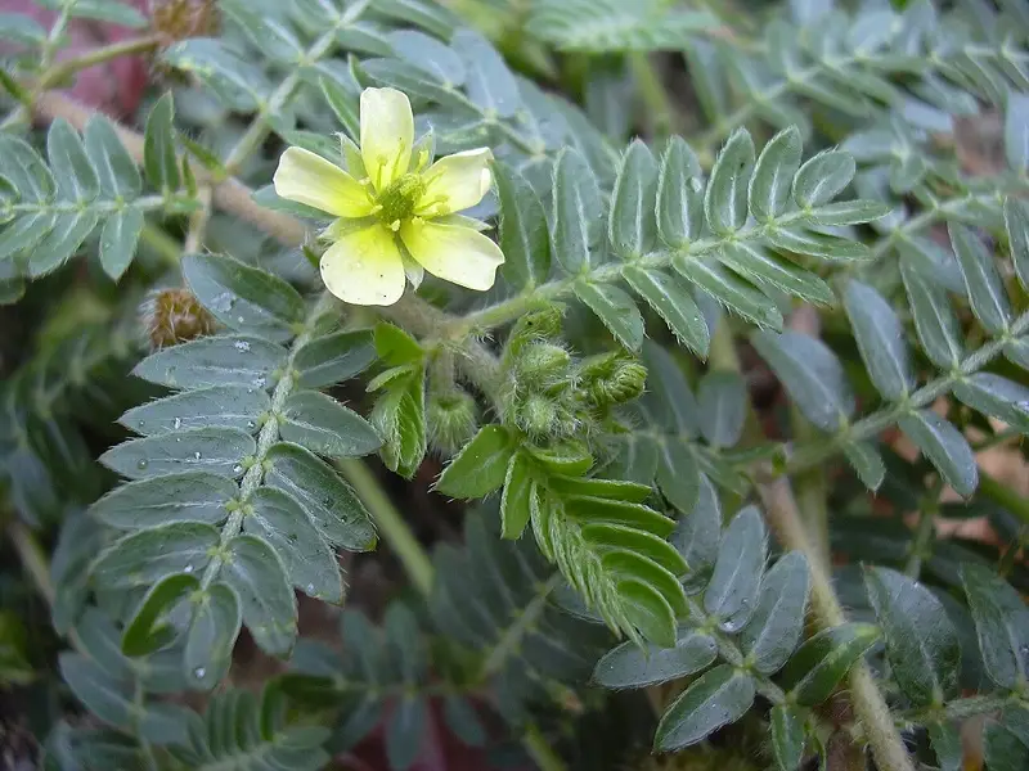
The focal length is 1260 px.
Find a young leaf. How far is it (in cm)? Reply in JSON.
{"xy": [183, 454], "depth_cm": 7.7}
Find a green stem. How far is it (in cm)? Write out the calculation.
Pixel: (265, 438)
Opposite edges: (206, 587), (324, 292)
Size in pixels = sqrt((324 - 206)^2 + (587 - 292)^2) = 318 px
True size ≈ 2.0 cm
Depth = focal length * true size / size in pixels = 1260 * 2.0 / 318 = 7.9 cm
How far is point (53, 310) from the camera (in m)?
0.112
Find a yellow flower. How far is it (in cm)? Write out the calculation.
Pixel: (395, 207)
Opposite edges: (290, 148), (490, 284)
Size in pixels = sqrt((490 - 290)^2 + (284 - 148)^2) = 242 px
True size ≈ 1.6 cm
Depth = focal length * true size / size in pixels = 1260 * 1.6 / 242 = 8.3 cm
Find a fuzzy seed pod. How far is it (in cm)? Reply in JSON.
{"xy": [174, 318], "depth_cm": 8.8}
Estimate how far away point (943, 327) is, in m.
0.090
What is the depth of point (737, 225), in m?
0.085
